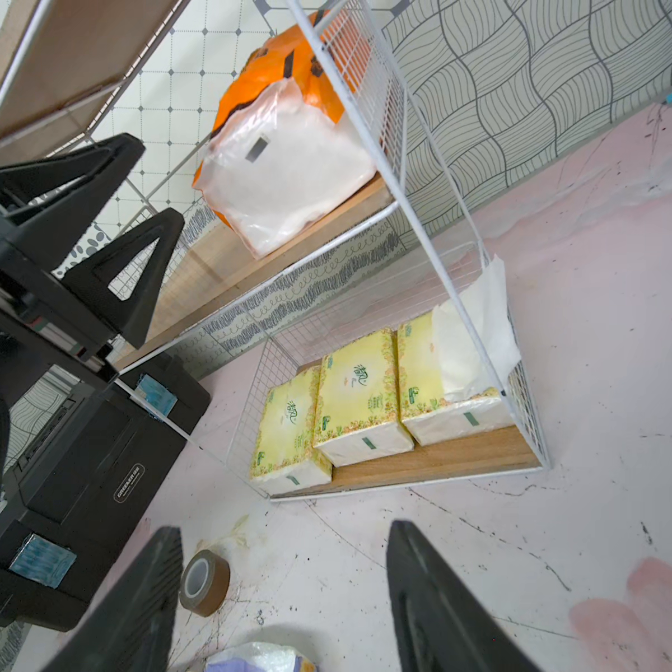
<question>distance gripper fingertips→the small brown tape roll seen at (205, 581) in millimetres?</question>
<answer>393</answer>
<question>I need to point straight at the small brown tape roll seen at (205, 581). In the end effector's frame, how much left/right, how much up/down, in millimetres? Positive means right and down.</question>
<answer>(-86, 332)</answer>
